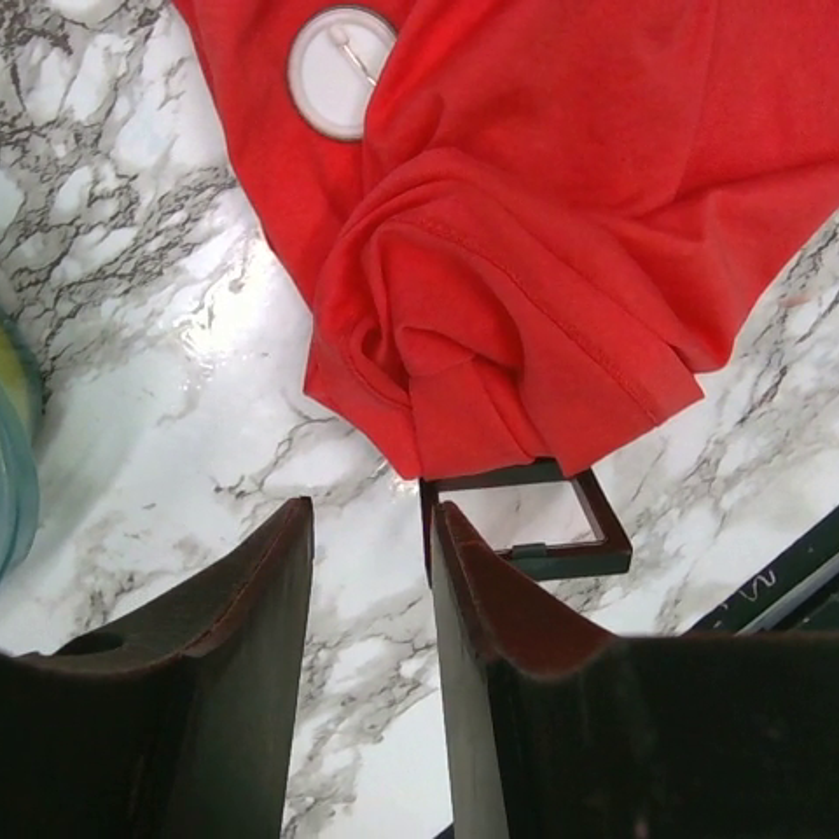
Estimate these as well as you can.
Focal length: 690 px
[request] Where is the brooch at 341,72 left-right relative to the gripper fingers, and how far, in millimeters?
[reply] 14 mm to the left.
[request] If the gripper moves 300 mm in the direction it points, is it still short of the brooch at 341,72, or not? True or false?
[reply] False.
